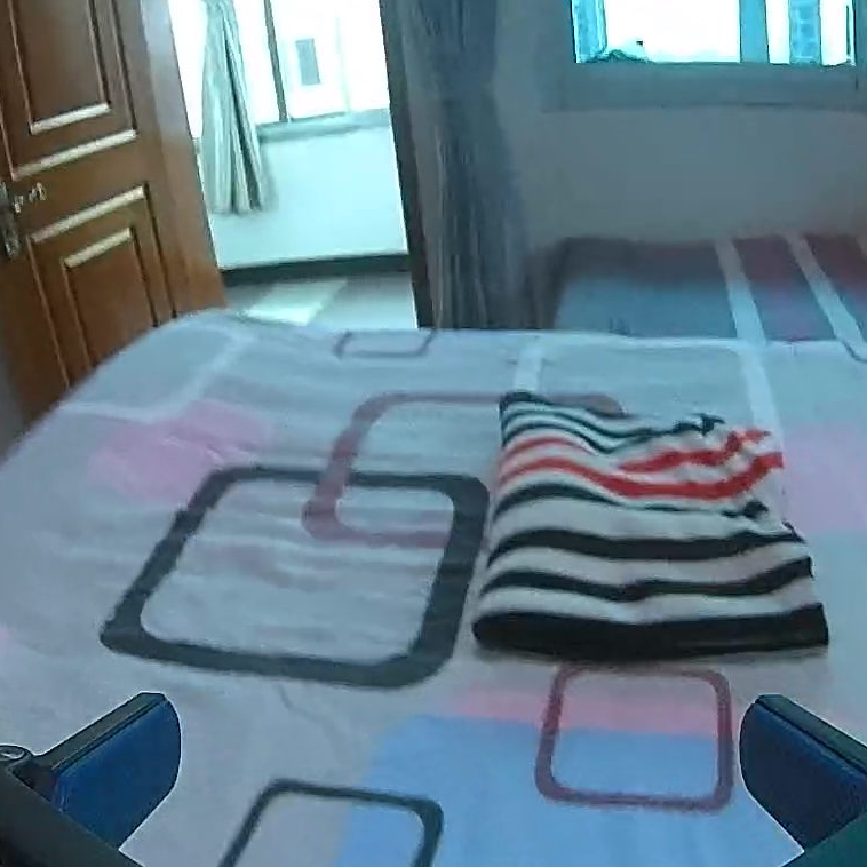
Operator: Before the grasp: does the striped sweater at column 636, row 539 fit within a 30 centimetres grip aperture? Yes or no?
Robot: yes
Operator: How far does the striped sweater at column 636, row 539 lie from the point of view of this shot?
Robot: 0.565 metres
